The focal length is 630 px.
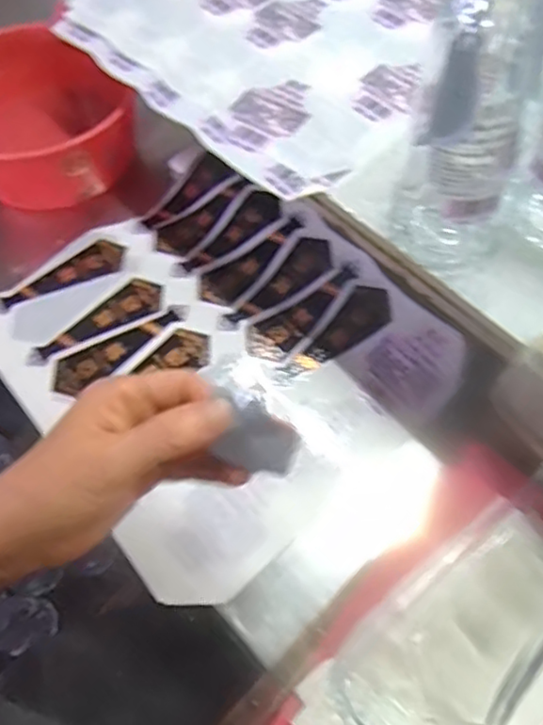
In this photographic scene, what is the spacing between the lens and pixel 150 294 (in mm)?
507

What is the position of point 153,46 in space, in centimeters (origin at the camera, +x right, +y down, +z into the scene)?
(-9.3, -25.1, 48.9)

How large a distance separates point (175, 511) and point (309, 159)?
24.5 centimetres

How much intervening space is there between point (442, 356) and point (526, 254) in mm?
108

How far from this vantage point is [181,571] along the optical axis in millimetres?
402

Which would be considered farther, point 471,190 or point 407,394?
point 407,394

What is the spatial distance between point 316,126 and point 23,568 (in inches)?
12.46

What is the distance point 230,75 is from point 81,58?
0.755ft

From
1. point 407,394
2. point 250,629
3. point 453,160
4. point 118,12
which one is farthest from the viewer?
point 118,12

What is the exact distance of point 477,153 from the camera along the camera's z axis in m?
0.289

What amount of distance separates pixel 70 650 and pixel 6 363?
0.207 metres

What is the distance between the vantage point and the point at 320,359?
0.472 m

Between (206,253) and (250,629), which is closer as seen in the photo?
(250,629)

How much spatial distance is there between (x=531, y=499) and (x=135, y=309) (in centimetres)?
31.9

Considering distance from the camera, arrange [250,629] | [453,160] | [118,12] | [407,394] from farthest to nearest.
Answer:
[118,12] > [407,394] > [250,629] > [453,160]

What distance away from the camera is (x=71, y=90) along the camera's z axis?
23.98 inches

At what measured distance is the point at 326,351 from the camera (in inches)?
18.74

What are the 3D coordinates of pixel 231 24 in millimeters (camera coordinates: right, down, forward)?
(-33, -276, 496)

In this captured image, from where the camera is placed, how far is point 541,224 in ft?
1.199

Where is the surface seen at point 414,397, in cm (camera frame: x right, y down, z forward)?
(10.2, 2.4, 45.1)

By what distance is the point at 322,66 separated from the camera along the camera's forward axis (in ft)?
1.494

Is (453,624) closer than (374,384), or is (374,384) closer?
(453,624)

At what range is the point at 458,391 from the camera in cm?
44.0
